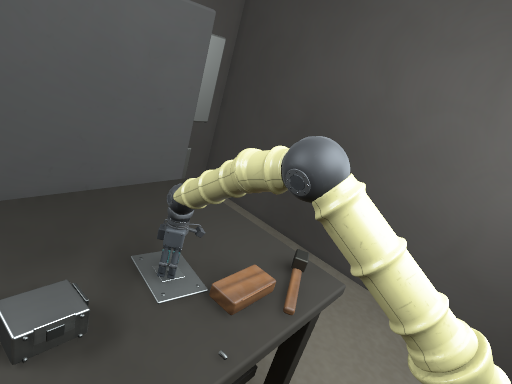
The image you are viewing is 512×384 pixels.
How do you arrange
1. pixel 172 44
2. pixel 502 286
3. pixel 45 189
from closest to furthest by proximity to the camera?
pixel 45 189, pixel 172 44, pixel 502 286

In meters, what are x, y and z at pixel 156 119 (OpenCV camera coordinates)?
(-0.468, -0.341, 1.612)

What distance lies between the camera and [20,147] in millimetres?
1238

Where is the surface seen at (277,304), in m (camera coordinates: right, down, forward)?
(0.067, 0.349, 1.061)

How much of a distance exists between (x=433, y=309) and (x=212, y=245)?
2.774 ft

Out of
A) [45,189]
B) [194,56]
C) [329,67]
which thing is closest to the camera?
[45,189]

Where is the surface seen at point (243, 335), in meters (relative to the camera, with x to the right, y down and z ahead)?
(-0.033, 0.381, 0.910)

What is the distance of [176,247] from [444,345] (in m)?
0.687

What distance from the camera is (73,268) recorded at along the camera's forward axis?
3.157 ft

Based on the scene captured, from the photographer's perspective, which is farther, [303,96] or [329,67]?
[303,96]

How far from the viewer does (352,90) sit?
2.544 metres

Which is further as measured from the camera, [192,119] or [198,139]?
[198,139]

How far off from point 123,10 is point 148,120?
0.459 m

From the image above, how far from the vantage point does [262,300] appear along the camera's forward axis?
105.9 centimetres

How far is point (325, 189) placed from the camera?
54.9cm

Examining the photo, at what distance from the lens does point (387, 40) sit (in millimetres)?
2344

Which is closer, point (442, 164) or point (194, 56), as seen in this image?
point (194, 56)

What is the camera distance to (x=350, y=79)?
8.342 ft

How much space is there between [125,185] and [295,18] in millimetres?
2006

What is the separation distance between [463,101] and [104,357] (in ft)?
7.546

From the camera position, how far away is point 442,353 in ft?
1.748

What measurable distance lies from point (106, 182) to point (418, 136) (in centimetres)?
194.7

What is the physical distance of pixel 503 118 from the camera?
6.545ft
